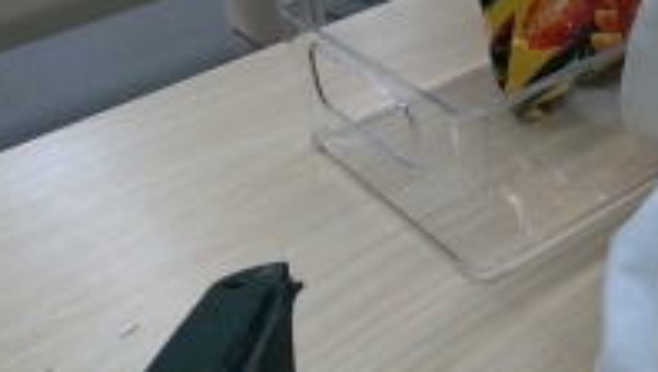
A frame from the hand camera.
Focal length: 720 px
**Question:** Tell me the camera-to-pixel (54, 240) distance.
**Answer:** 14.3 inches

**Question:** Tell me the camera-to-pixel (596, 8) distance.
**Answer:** 13.2 inches

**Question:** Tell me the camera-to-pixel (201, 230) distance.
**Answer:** 13.7 inches

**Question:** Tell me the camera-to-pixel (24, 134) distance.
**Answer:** 71.9 inches

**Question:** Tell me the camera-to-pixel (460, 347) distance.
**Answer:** 10.2 inches

